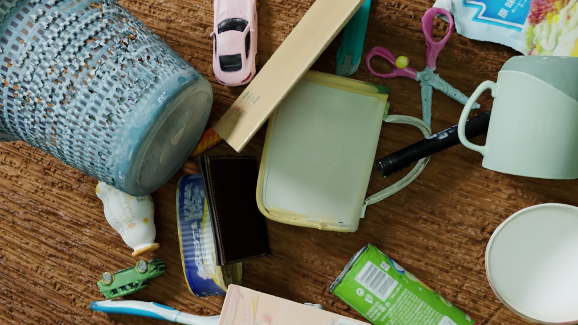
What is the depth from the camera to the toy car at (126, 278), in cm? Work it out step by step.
Edge pixels: (99, 289), (165, 265)
Physical size across the line of sight ~ 8.9 cm
Size in pixels = sqrt((165 - 99)**2 + (289 - 265)**2) = 70 px
Focal length ~ 520 px
Distance from the camera = focal length * physical size / size in pixels = 520 * 8.9 / 70 = 66.1 cm
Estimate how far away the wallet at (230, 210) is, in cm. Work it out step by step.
Edge pixels: (224, 155), (243, 261)
Physical size across the line of sight ~ 12.2 cm
Size in pixels = sqrt((243 - 224)**2 + (261 - 155)**2) = 108 px
Distance from the camera = focal length * physical size / size in pixels = 520 * 12.2 / 108 = 58.7 cm
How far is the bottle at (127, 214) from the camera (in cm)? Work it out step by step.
Edge pixels: (104, 182), (133, 256)
Physical size across the line of sight ~ 9.9 cm
Size in pixels = sqrt((133 - 104)**2 + (256 - 182)**2) = 79 px
Distance from the camera = focal length * physical size / size in pixels = 520 * 9.9 / 79 = 65.2 cm
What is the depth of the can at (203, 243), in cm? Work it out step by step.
Edge pixels: (177, 185), (226, 292)
Physical size across the line of sight ~ 13.8 cm
Size in pixels = sqrt((226 - 177)**2 + (292 - 185)**2) = 118 px
Distance from the camera = focal length * physical size / size in pixels = 520 * 13.8 / 118 = 60.8 cm
